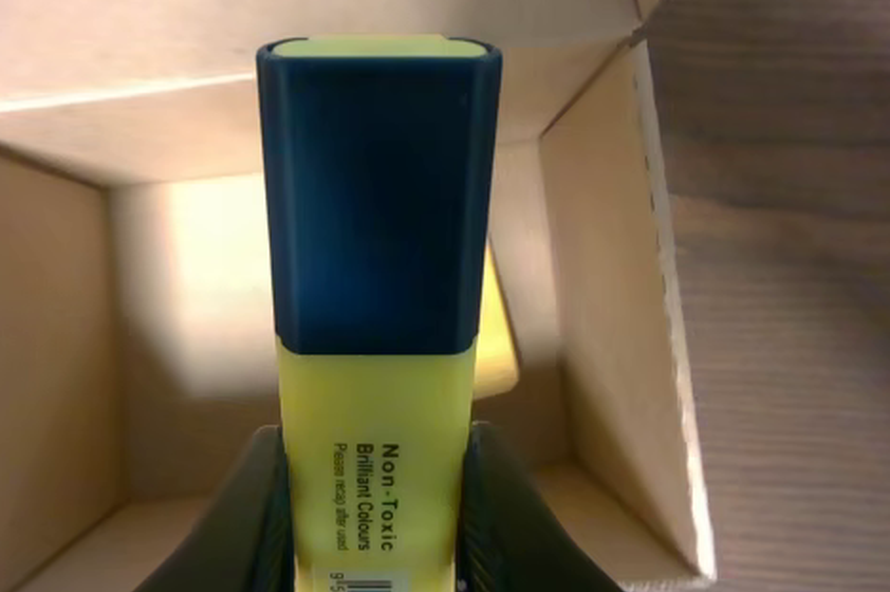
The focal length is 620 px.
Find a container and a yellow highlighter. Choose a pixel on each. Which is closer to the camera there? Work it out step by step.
Container: pixel (14, 367), depth ~ 18.7 cm
Yellow highlighter: pixel (374, 414), depth ~ 7.5 cm
Comparison: 7.5 < 18.7
Closer to the camera: yellow highlighter
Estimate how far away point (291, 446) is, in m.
0.078
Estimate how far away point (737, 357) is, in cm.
24.2
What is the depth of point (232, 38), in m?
0.160
